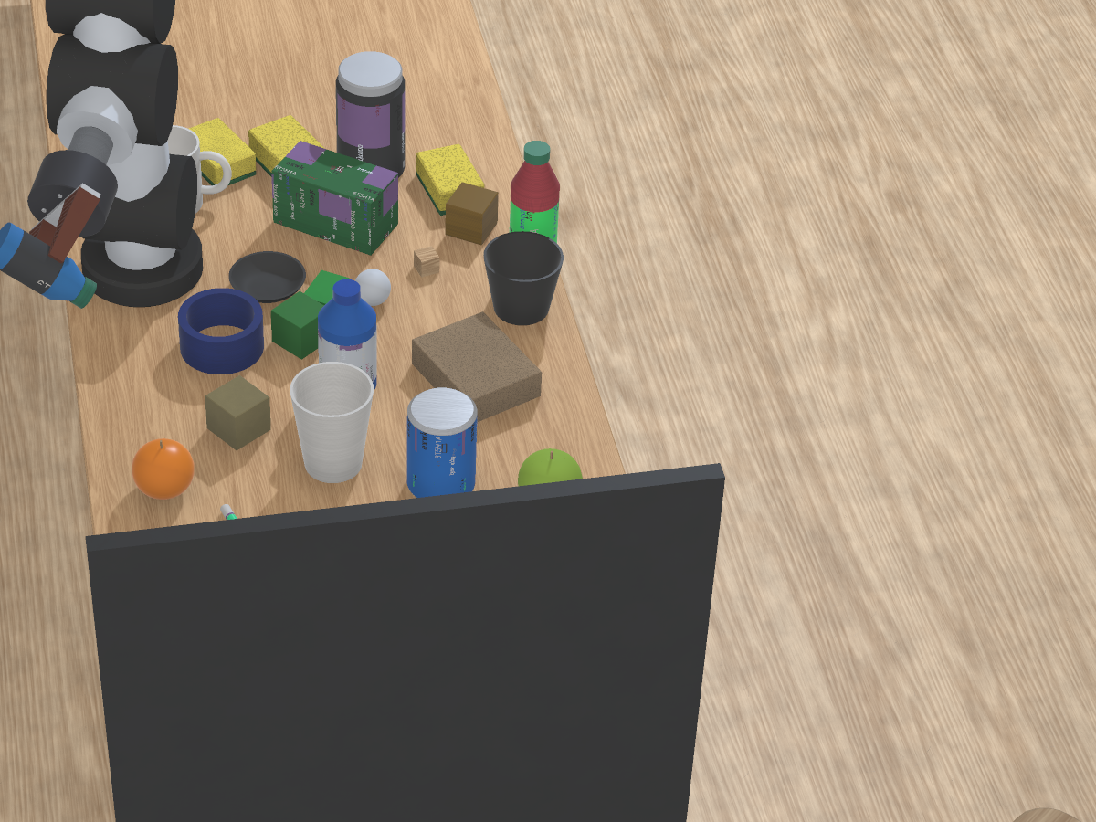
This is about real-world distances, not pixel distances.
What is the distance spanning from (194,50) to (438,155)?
414 millimetres

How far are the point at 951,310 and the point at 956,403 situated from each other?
216 millimetres

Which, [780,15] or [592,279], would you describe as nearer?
[592,279]

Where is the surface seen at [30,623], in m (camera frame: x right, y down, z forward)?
(-0.698, 0.287, 3.677)

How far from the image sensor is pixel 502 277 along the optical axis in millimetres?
3089

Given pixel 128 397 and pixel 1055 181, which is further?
pixel 1055 181

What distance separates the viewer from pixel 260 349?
121.33 inches

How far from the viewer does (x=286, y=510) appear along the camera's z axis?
2906 mm

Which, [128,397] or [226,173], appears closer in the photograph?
[128,397]

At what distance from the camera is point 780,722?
359.6 centimetres

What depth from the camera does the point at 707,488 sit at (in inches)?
101.19

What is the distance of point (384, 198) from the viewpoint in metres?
3.209

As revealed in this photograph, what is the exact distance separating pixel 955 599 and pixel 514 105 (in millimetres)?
1291

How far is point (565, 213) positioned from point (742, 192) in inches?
11.67

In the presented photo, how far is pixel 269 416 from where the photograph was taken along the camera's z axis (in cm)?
298.4

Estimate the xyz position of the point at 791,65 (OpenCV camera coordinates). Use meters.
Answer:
(0.421, -0.599, 4.718)

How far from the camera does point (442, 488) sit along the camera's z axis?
9.508 feet
